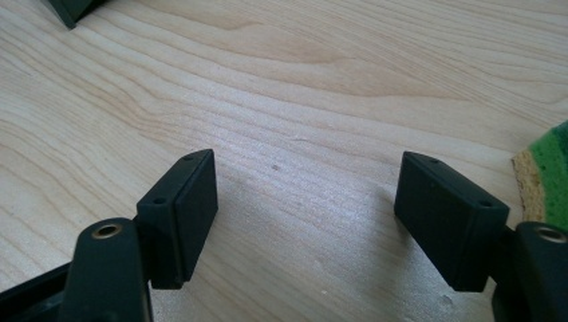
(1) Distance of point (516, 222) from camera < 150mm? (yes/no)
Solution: yes
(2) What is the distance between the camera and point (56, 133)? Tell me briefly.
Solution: 120mm or so.
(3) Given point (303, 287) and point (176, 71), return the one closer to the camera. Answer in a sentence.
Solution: Pretty sure it's point (303, 287).
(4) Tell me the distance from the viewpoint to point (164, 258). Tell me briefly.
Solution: 64mm from the camera.
